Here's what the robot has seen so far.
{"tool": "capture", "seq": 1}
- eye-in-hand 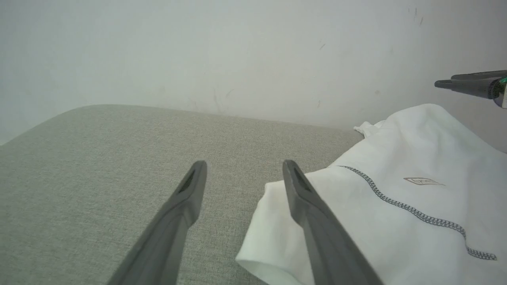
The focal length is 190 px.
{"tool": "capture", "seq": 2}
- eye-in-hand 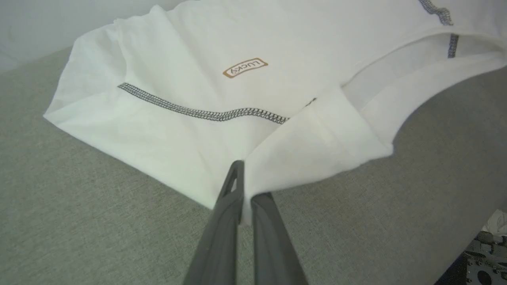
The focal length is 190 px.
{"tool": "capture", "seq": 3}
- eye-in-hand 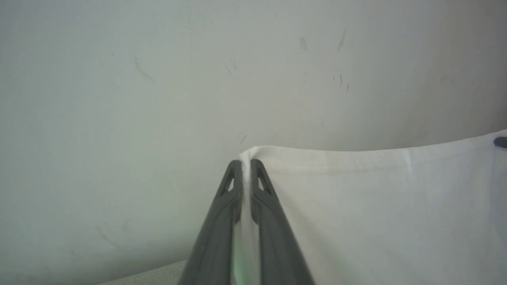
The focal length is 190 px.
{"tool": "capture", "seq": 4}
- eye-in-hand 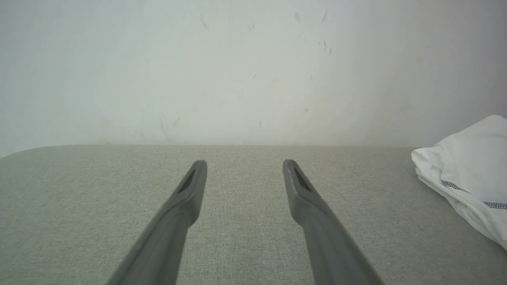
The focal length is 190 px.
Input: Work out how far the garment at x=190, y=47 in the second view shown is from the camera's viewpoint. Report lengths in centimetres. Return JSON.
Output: {"estimate_cm": 23.0}
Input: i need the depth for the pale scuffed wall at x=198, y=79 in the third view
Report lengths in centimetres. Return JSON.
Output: {"estimate_cm": 22.8}
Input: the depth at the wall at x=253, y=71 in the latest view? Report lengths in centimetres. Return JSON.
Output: {"estimate_cm": 46.8}
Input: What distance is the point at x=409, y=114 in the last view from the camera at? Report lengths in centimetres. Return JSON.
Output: {"estimate_cm": 58.9}
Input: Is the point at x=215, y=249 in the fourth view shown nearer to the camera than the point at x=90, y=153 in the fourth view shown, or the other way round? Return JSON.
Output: {"estimate": "point at x=215, y=249 in the fourth view shown"}
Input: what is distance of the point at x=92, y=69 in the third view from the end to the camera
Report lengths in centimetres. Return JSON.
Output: {"estimate_cm": 22.0}
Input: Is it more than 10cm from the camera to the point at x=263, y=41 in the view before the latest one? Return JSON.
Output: {"estimate": true}
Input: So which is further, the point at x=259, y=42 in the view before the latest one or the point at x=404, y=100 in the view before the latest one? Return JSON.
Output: {"estimate": "point at x=404, y=100 in the view before the latest one"}
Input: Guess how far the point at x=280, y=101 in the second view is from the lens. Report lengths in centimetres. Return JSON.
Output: {"estimate_cm": 18.8}
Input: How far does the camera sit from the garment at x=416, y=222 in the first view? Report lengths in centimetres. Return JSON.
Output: {"estimate_cm": 16.6}
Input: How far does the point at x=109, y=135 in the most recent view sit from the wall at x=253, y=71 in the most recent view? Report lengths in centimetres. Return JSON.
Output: {"estimate_cm": 42.8}
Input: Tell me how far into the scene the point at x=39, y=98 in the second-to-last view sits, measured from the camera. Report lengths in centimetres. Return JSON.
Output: {"estimate_cm": 19.6}
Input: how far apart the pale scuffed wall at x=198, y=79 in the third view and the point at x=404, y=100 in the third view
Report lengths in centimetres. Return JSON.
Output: {"estimate_cm": 34.5}
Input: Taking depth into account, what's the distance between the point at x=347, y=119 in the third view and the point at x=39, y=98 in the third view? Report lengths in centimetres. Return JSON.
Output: {"estimate_cm": 40.2}
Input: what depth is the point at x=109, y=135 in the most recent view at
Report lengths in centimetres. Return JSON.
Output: {"estimate_cm": 52.3}
